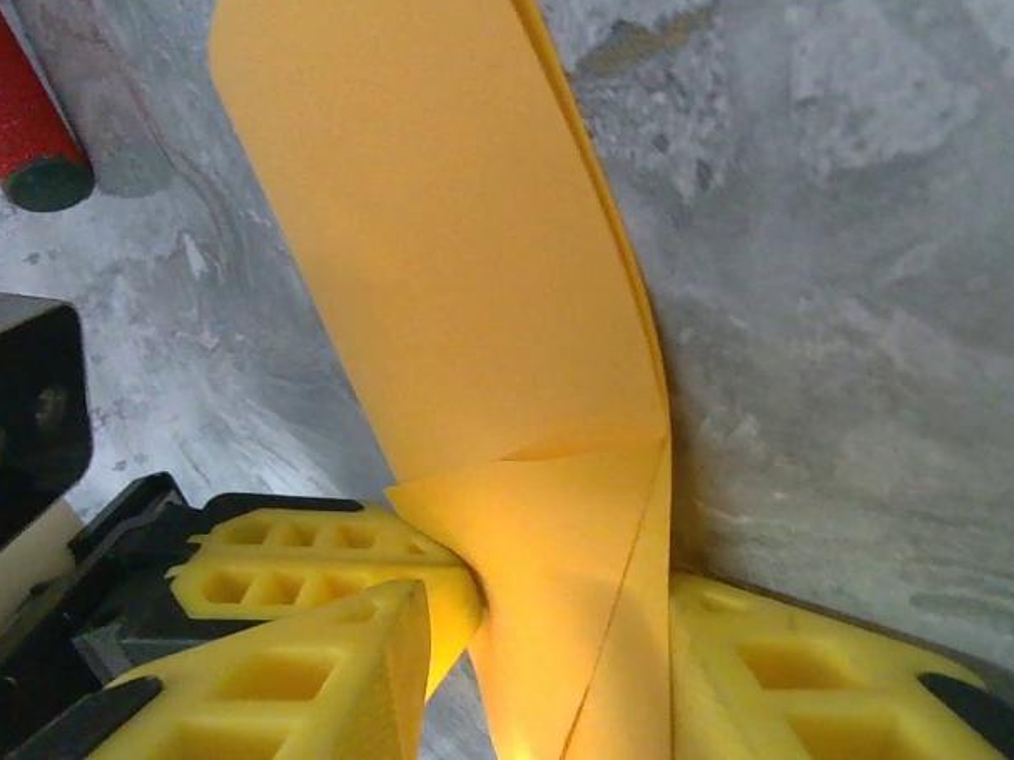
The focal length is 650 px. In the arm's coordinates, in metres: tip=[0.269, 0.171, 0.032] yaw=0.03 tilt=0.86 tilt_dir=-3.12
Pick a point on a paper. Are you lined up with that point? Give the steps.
Paper: at (398, 99)
Going straight down, the gripper lands at: (613, 556)
Error right in the image ≈ -0.050 m
Error up in the image ≈ 0.066 m
Image right, in the arm's axes = (cos(yaw), sin(yaw)) = (cos(0.03), sin(0.03)) = (1.000, 0.030)
Image up, in the arm's axes = (-sin(yaw), cos(yaw)) = (-0.030, 1.000)
Move = error right × image right + error up × image up = -0.050 × (1.000, 0.030) + 0.066 × (-0.030, 1.000) = (-0.052, 0.065) m
New position = tip + move = (0.269, 0.171) + (-0.052, 0.065) = (0.217, 0.236) m
Length of the move = √((-0.052)² + 0.065²) = 0.083 m
Lined up (within 0.02 m)? 0.083 ≥ 0.02, so no
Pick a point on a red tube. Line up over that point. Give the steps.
Red tube: at (40, 167)
Going straight down, the gripper lands at: (613, 556)
Error right in the image ≈ -0.342 m
Error up in the image ≈ 0.030 m
Image right, in the arm's axes = (cos(yaw), sin(yaw)) = (cos(0.03), sin(0.03)) = (1.000, 0.030)
Image up, in the arm's axes = (-sin(yaw), cos(yaw)) = (-0.030, 1.000)
Move = error right × image right + error up × image up = -0.342 × (1.000, 0.030) + 0.030 × (-0.030, 1.000) = (-0.343, 0.020) m
New position = tip + move = (0.269, 0.171) + (-0.343, 0.020) = (-0.074, 0.191) m
Length of the move = √((-0.343)² + 0.020²) = 0.344 m
Lined up to begin with (within 0.02 m)? 0.344 ≥ 0.02, so no
